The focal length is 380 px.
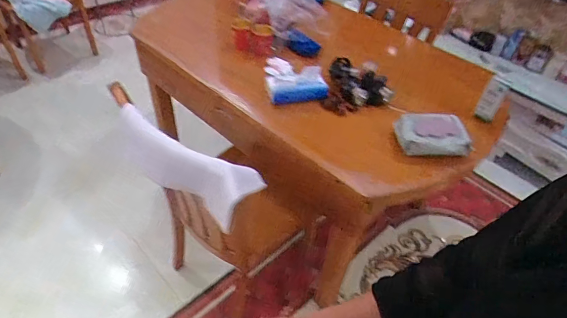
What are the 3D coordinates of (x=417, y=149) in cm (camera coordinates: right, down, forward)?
(34.6, -2.5, 97.5)

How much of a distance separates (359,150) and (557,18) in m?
1.267

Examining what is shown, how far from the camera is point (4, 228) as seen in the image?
5.033ft

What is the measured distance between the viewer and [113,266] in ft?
4.659

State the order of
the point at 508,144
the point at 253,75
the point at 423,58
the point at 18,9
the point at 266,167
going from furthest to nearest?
the point at 18,9 → the point at 508,144 → the point at 423,58 → the point at 253,75 → the point at 266,167

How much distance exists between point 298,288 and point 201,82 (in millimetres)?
886

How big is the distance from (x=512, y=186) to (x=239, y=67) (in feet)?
4.289

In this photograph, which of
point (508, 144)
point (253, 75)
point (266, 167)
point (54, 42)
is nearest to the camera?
point (266, 167)

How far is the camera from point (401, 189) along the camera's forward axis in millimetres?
918

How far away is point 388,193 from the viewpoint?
2.985ft

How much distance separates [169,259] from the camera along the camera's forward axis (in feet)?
4.896

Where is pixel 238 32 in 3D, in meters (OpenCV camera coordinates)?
(-0.151, -0.423, 1.257)

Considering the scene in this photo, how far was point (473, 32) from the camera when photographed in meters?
1.728

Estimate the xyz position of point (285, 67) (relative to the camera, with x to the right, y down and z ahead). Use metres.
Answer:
(0.006, -0.294, 1.208)

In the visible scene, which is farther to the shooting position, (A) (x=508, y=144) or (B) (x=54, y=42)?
(B) (x=54, y=42)

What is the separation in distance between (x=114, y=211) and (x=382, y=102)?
1.084 metres

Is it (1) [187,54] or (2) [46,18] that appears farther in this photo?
(2) [46,18]

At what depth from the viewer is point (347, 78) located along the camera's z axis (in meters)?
1.128

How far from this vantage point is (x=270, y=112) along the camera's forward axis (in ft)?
3.446

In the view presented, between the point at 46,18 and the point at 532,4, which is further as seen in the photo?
the point at 46,18

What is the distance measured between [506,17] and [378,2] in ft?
1.823

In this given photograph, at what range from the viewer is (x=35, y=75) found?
2.149m

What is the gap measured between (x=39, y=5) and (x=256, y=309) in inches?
71.49
